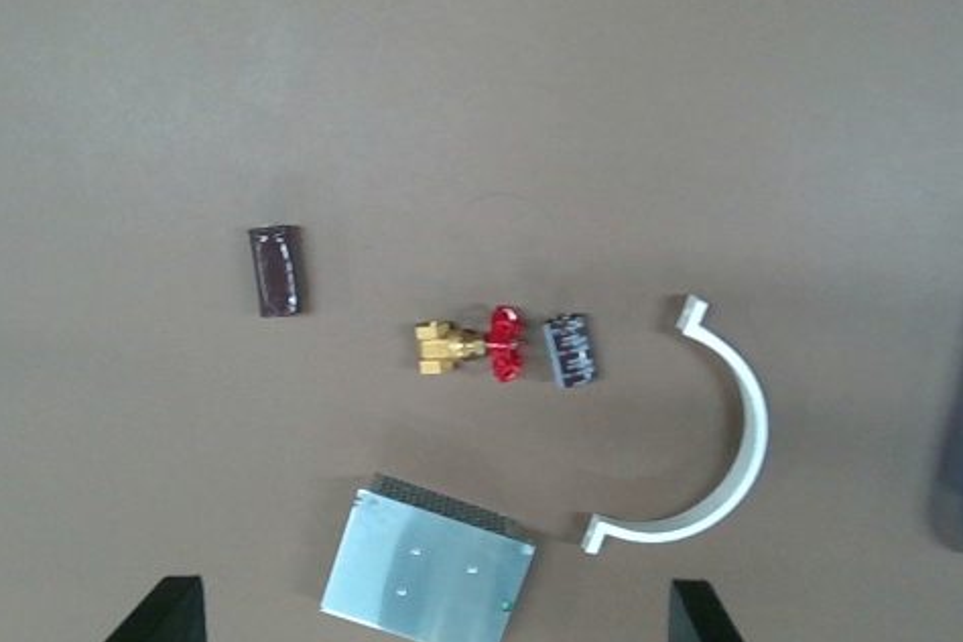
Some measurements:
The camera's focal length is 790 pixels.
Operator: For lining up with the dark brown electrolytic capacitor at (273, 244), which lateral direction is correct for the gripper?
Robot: left
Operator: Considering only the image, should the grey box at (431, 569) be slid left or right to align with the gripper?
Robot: right
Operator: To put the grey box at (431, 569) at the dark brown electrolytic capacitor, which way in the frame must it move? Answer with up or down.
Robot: up
